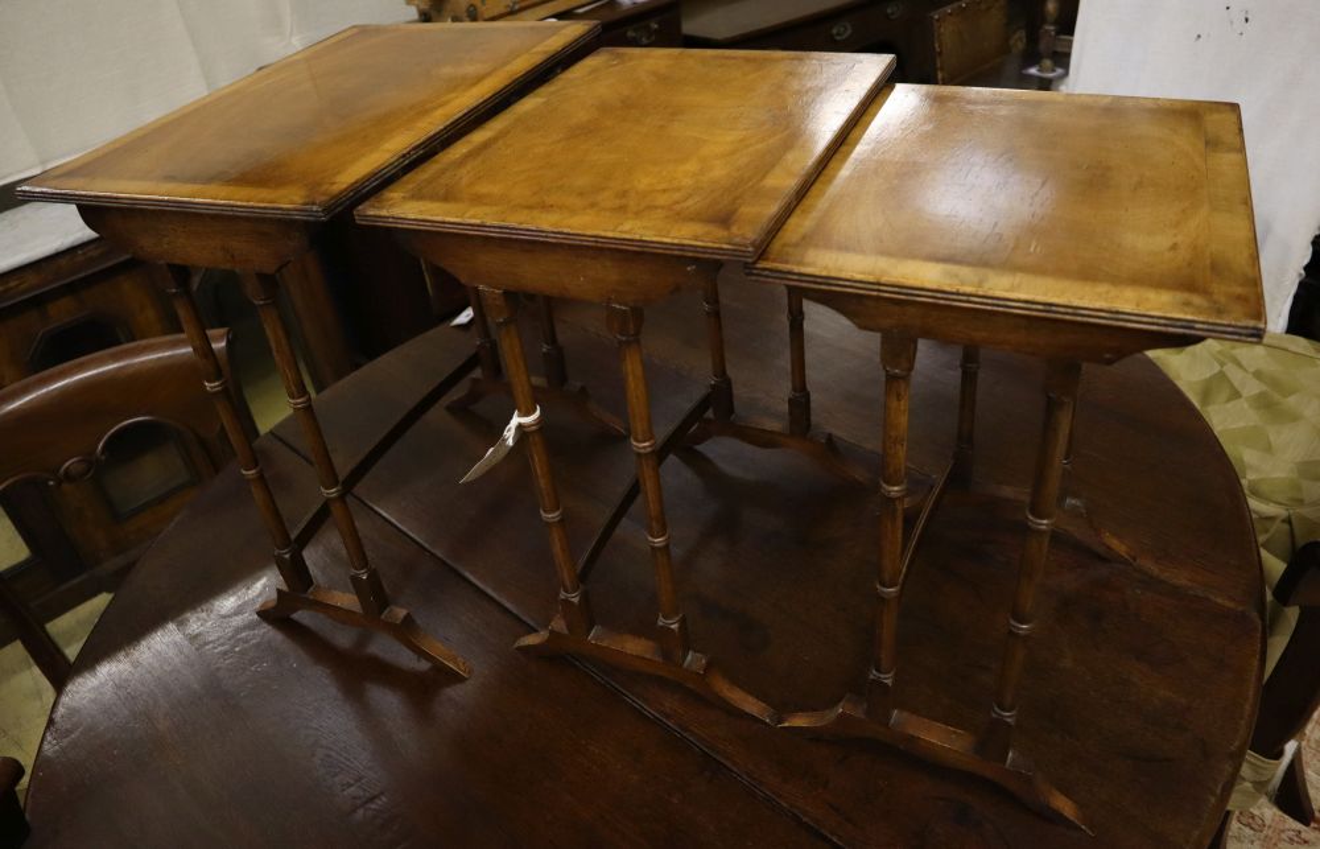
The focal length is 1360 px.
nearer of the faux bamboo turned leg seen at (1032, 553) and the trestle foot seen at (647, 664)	the faux bamboo turned leg
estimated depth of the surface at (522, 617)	157 centimetres
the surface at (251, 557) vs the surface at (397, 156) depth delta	37 centimetres
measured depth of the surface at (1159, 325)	102 centimetres
